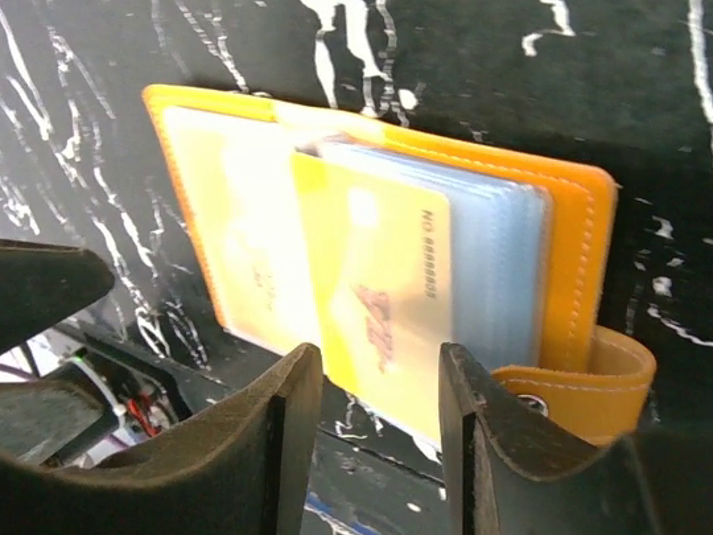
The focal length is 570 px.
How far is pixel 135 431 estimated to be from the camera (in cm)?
44.4

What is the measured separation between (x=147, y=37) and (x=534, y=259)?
15.2 centimetres

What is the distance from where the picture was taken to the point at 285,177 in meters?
0.167

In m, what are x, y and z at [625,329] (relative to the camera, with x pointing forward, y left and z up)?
(0.130, -0.064, -0.015)

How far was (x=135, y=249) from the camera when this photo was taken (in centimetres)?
29.6

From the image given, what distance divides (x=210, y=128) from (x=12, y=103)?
7.27 inches

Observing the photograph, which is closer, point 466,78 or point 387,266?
point 466,78

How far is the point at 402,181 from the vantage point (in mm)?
138

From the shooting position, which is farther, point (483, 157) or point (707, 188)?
point (483, 157)

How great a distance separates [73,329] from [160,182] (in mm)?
270

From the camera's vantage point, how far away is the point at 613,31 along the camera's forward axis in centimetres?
10.2

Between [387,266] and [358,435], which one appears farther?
[358,435]

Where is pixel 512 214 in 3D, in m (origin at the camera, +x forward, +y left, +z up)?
(0.122, -0.034, 0.011)

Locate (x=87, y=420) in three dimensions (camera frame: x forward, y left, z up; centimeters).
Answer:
(14.1, 6.4, -3.7)

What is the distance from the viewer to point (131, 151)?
247 mm

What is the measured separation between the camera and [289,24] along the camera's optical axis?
6.08 inches

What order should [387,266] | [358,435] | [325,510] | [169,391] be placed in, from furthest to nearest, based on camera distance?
[169,391] > [325,510] > [358,435] > [387,266]

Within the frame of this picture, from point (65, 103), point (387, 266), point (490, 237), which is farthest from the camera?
point (65, 103)

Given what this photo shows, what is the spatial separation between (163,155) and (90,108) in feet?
0.159

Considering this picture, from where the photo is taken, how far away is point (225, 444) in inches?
3.18

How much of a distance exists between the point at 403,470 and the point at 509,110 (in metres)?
0.164

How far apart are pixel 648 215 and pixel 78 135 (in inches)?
9.84

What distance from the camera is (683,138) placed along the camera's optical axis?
0.102 meters
